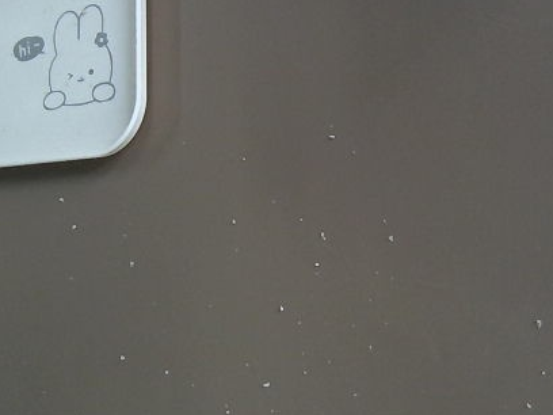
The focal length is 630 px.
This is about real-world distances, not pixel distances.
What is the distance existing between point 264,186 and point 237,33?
8.8cm

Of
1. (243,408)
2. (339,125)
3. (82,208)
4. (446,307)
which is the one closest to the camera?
(446,307)

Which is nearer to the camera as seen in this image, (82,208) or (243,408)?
(243,408)

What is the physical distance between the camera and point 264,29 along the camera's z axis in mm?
340

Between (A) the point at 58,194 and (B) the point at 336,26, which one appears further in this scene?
(A) the point at 58,194

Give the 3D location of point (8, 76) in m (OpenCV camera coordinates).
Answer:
(-0.179, -0.088, 0.433)

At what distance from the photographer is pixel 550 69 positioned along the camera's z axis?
0.268 m

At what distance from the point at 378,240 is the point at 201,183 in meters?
0.110

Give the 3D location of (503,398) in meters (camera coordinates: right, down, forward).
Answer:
(0.100, 0.084, 0.274)

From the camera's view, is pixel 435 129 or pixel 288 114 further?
pixel 288 114

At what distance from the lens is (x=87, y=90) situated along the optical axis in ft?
1.305

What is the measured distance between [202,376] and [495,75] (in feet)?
0.722

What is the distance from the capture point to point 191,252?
0.358 m

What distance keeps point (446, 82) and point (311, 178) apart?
8.4cm

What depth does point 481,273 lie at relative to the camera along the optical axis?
280 millimetres

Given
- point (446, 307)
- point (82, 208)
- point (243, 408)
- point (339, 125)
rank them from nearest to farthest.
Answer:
point (446, 307), point (339, 125), point (243, 408), point (82, 208)

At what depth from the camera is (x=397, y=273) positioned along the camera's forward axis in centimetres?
30.0

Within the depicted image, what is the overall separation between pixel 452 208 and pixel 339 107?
0.077 meters

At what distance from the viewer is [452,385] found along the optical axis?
11.23 inches

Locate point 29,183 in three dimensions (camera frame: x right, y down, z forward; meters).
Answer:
(-0.161, -0.016, 0.423)

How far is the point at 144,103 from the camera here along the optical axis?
1.207 ft

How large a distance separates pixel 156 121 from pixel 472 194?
19.0cm

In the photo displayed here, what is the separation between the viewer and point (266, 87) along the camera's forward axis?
339 millimetres
